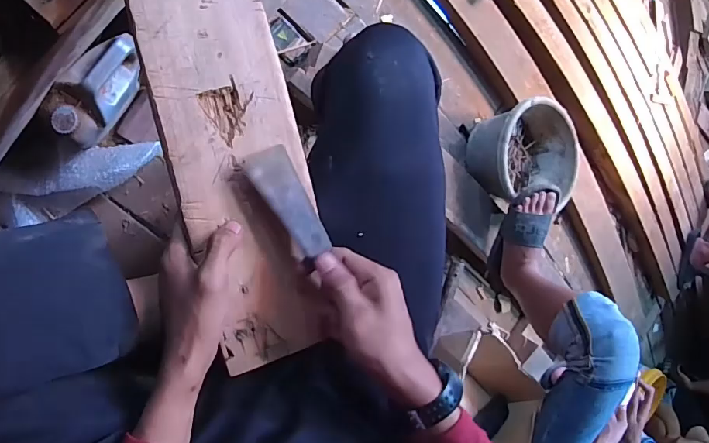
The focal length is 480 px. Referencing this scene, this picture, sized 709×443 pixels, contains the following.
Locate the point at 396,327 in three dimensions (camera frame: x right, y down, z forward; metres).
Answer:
(0.036, 0.085, 0.382)

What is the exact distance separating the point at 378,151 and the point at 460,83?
2.712ft

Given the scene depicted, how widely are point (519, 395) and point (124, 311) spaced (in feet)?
2.27

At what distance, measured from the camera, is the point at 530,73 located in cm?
115.0

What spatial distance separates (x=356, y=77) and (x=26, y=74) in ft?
1.19

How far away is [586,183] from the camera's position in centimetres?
131.5

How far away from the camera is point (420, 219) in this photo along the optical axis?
0.46 m

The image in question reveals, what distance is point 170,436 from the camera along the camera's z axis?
0.35 meters

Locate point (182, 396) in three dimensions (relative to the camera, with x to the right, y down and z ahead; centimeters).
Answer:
(-13.2, 14.5, 35.0)

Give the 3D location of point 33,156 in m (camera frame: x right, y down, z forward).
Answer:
(-0.585, -0.118, 0.731)

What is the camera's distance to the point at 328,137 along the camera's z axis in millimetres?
463

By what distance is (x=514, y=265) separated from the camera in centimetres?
106.0

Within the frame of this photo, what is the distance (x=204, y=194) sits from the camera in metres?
0.38

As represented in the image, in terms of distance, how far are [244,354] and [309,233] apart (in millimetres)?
125

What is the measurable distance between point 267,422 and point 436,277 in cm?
21.8

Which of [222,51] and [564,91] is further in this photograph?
[564,91]

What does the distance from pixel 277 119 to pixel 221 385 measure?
0.813ft

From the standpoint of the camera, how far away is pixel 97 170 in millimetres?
800

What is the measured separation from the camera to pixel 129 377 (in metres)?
0.41
